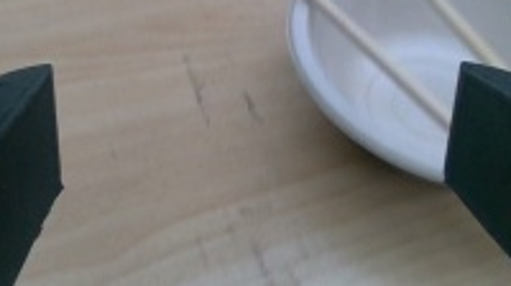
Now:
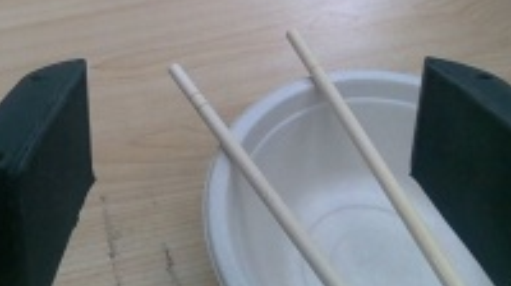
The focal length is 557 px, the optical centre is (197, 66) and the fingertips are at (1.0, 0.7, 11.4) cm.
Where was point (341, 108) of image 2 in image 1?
out of view
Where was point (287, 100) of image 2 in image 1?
out of view
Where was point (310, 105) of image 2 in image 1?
out of view
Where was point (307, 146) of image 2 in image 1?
[371, 4]
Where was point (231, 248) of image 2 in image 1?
[316, 66]
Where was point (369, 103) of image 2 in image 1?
out of view
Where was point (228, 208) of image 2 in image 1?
[310, 39]
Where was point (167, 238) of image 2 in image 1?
[246, 87]
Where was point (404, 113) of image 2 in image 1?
out of view
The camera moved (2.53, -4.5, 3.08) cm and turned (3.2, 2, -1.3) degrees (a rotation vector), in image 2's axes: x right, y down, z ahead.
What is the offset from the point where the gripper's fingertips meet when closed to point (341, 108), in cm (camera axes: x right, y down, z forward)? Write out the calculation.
Same point in image 1: out of view, so can't triangulate
Estimated depth ≈ 20.8 cm
Right of the camera = (x - centre x) * depth / focal length = (341 - 197) * 20.8 / 557 = 5.4 cm
Down from the camera = (y - centre y) * depth / focal length = (108 - 66) * 20.8 / 557 = 1.6 cm
Offset = (right, down, depth) - fingertips = (5.4, 1.6, 20.8) - (1.0, 0.7, 11.4) = (4.4, 0.9, 9.4) cm
Between the fingers? no
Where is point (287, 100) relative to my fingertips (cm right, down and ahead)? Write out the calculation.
Same point in image 1: out of view, so can't triangulate
Estimated depth ≈ 21.5 cm
Right of the camera = (x - centre x) * depth / focal length = (287 - 197) * 21.5 / 557 = 3.5 cm
Down from the camera = (y - centre y) * depth / focal length = (100 - 66) * 21.5 / 557 = 1.3 cm
Offset = (right, down, depth) - fingertips = (3.5, 1.3, 21.5) - (1.0, 0.7, 11.4) = (2.5, 0.6, 10.1) cm
Between the fingers? no
